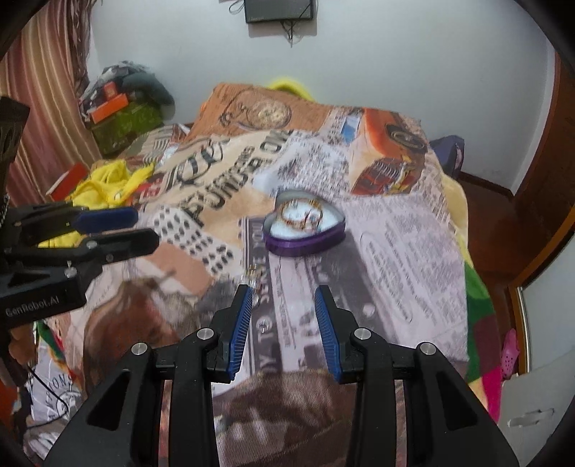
**Question:** In this image, is the point at 220,208 over 10 centimetres away from the camera?
[A] No
[B] Yes
**Answer:** B

**Question:** quick q: the point at 188,116 under 300 centimetres from the cam?
[A] Yes
[B] No
**Answer:** A

**Question:** Of the point at 175,104 and the point at 435,270, which one is farther from the camera?
[A] the point at 175,104
[B] the point at 435,270
**Answer:** A

**Question:** how far away is the point at 366,259 from the camera in this shot
[A] 14.6 centimetres
[B] 5.0 centimetres
[C] 8.5 centimetres
[D] 25.1 centimetres
**Answer:** D

**Question:** What is the direct line distance between the point at 435,270 and the point at 175,104?
[A] 186.3 centimetres
[B] 353.6 centimetres
[C] 98.2 centimetres
[D] 670.9 centimetres
**Answer:** A

